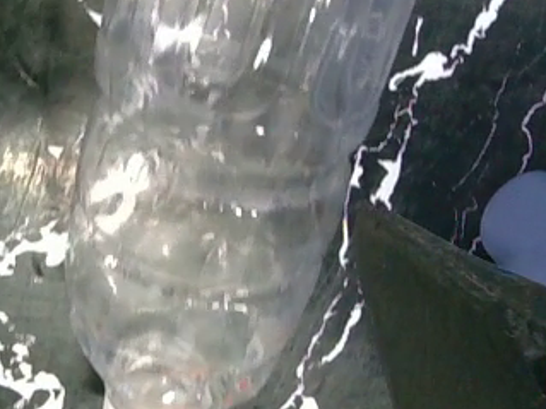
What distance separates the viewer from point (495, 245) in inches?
9.63

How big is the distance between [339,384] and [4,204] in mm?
145

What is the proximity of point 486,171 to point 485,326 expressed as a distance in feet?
0.503

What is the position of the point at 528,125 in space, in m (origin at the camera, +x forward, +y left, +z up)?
(0.239, -0.085, 0.027)

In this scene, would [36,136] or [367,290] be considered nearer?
[367,290]

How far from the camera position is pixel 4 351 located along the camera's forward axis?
0.200m

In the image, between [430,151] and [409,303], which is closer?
[409,303]

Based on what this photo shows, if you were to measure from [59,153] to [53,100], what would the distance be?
0.015 m

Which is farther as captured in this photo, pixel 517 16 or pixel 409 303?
pixel 517 16

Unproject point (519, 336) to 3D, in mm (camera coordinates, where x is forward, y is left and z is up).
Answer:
(88, -29, -16)

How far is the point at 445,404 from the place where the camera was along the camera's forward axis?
11.1 cm

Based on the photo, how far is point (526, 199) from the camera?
9.40 inches

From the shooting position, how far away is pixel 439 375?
0.368ft

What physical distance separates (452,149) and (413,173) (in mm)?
15

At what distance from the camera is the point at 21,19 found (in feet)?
0.514

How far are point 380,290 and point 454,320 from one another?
3.3 centimetres

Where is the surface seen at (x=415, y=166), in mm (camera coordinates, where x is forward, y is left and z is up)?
(228, -45, 13)

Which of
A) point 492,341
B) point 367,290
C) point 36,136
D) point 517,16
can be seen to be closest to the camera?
point 492,341

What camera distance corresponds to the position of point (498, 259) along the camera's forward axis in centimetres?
24.6

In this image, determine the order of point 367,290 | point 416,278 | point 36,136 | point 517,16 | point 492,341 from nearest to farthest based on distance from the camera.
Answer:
point 492,341, point 416,278, point 367,290, point 36,136, point 517,16

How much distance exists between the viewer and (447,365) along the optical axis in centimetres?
10.9

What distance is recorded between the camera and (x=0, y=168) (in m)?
0.172

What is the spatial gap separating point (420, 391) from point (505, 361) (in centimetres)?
3.1
